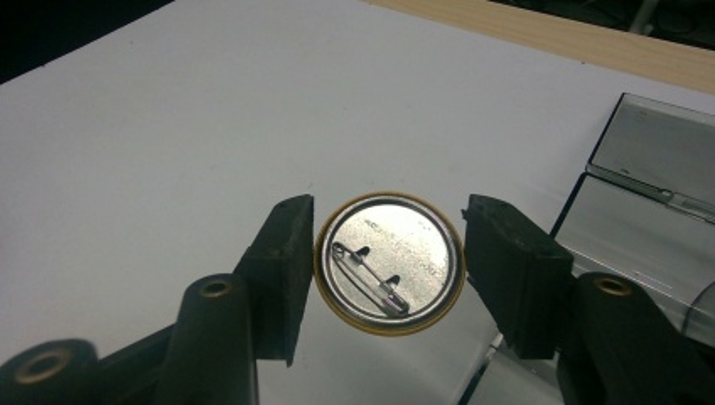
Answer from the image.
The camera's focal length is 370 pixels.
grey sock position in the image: Can't see any grey sock
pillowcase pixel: Not in frame
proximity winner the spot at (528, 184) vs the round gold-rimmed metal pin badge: round gold-rimmed metal pin badge
